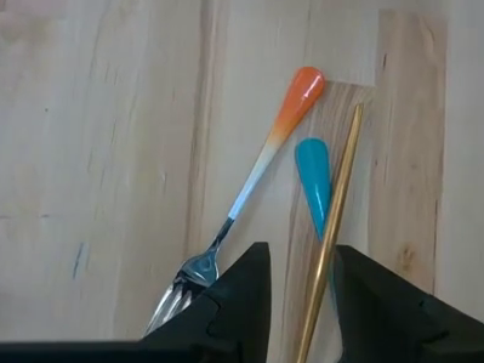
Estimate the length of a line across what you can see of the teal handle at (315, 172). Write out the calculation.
Actual size ~ 4.8 cm
Edges: (308, 137), (325, 223)
Apparent size = sqrt((325 - 308)**2 + (223 - 137)**2) = 88 px
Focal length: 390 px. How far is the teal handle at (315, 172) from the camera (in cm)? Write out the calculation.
Distance = focal length * actual size / apparent size = 390 * 4.8 / 88 = 21.3 cm
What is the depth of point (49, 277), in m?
0.201
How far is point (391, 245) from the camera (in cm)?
22.1
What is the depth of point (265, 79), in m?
0.221
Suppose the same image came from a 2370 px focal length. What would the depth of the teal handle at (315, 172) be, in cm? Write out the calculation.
Distance = focal length * actual size / apparent size = 2370 * 4.8 / 88 = 129.3 cm
